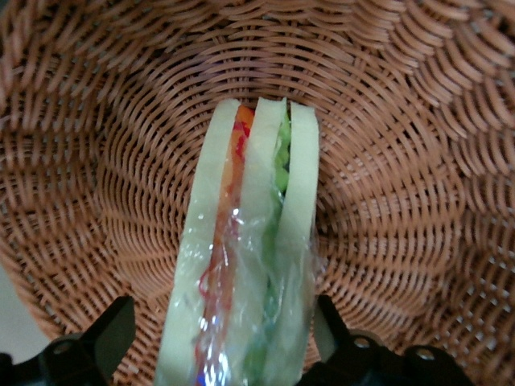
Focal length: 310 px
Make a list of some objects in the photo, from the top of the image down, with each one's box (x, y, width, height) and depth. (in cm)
brown wicker basket: [0, 0, 515, 385]; 17.1 cm
wrapped sandwich: [154, 98, 165, 288]; 12.3 cm

